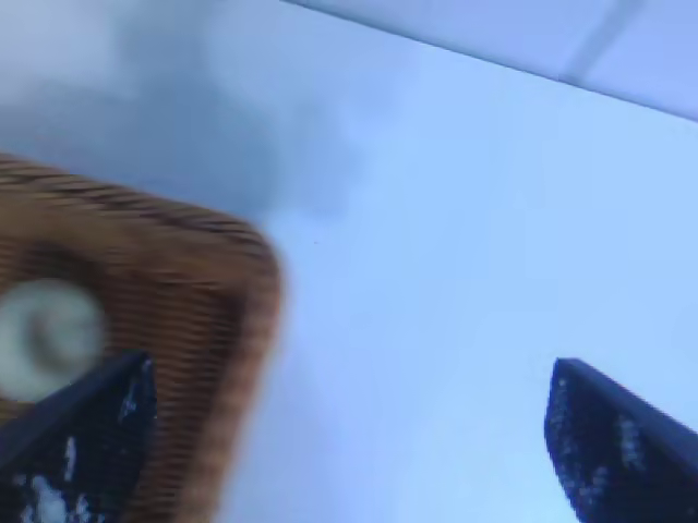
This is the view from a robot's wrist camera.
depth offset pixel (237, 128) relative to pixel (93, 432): 0.247m
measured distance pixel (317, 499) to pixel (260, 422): 0.049m
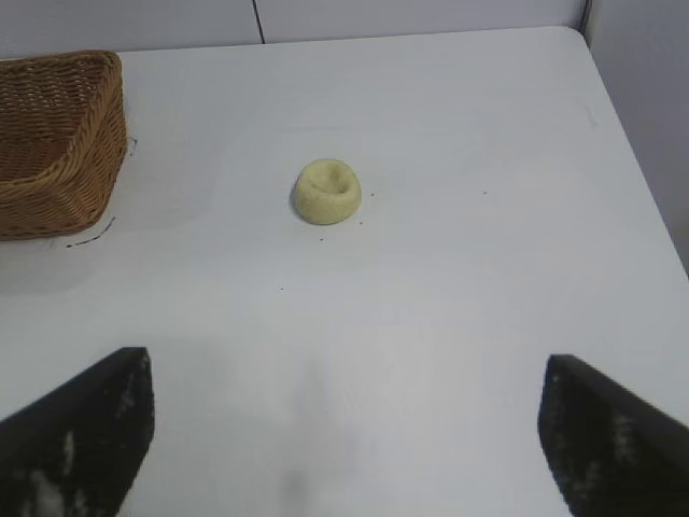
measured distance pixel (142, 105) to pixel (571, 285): 0.486m
